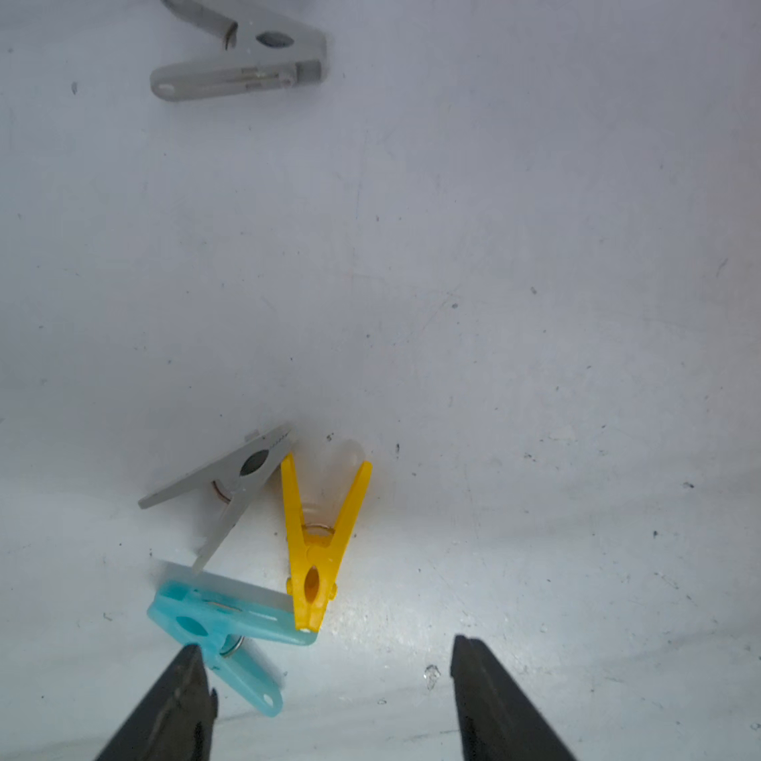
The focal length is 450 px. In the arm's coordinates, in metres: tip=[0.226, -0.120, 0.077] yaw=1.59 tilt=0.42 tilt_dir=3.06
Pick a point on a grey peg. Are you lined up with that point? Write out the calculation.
Grey peg: pixel (238, 479)
Where the gripper would land: (309, 557)
Gap right in the picture ≈ -0.024 m
Gap up in the picture ≈ 0.024 m
Picture right, in the arm's axes = (cos(yaw), sin(yaw)) = (cos(1.59), sin(1.59)) = (-0.019, 1.000)
Picture up, in the arm's axes = (-sin(yaw), cos(yaw)) = (-1.000, -0.019)
Move = gap right × picture right + gap up × picture up = -0.024 × (-0.019, 1.000) + 0.024 × (-1.000, -0.019) = (-0.024, -0.024) m
Goal = tip + move = (0.226, -0.120) + (-0.024, -0.024) = (0.202, -0.144) m
Length of the move = √((-0.024)² + (-0.024)²) = 0.034 m
Lined up (within 0.02 m)? 0.034 ≥ 0.02, so no
